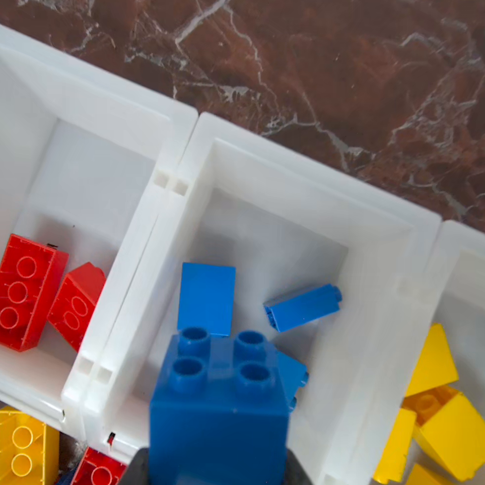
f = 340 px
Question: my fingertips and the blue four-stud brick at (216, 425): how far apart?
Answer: 2.8 cm from the fingertips.

